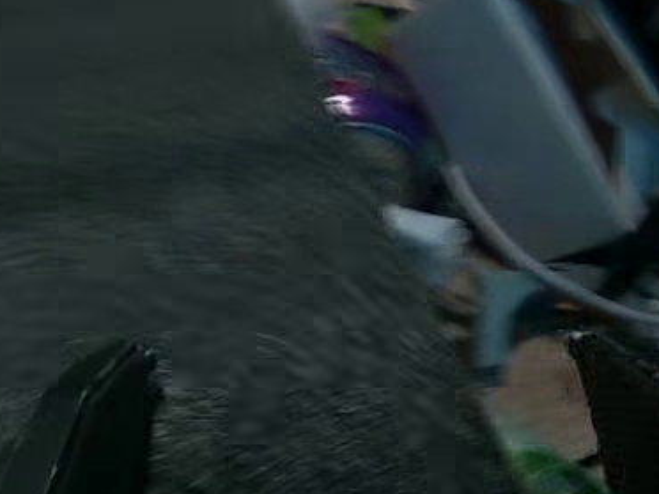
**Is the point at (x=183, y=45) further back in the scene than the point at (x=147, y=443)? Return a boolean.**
true

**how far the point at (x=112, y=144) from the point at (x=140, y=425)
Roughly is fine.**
Close to 11 centimetres.

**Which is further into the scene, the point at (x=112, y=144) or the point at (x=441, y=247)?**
the point at (x=441, y=247)

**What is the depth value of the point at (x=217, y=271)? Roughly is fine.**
Roughly 15 centimetres.

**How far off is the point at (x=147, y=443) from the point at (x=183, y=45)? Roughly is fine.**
Close to 17 centimetres.

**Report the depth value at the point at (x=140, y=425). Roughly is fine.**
Estimated at 9 centimetres.

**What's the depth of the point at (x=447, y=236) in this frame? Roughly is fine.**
Roughly 23 centimetres from the viewpoint.

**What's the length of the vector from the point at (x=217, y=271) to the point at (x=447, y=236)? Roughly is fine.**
Best guess: 10 centimetres.

